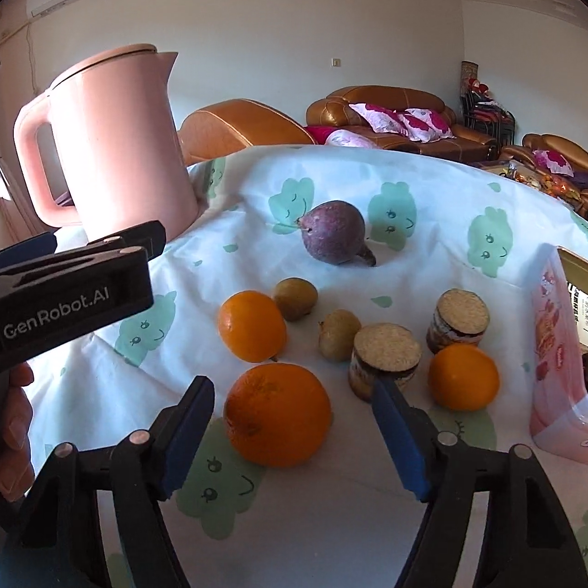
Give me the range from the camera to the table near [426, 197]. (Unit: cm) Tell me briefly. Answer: The camera is separated from the table near [426, 197] by 21.0 cm.
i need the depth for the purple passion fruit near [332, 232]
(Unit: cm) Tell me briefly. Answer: From the viewpoint of this photo, the purple passion fruit near [332, 232] is 18.5 cm away.
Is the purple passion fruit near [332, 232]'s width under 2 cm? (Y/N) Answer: N.
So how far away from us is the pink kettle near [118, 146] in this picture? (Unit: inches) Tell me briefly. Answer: The pink kettle near [118, 146] sits 7.4 in from the camera.
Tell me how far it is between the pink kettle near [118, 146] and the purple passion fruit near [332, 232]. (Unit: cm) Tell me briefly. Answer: The pink kettle near [118, 146] and the purple passion fruit near [332, 232] are 20.5 cm apart.
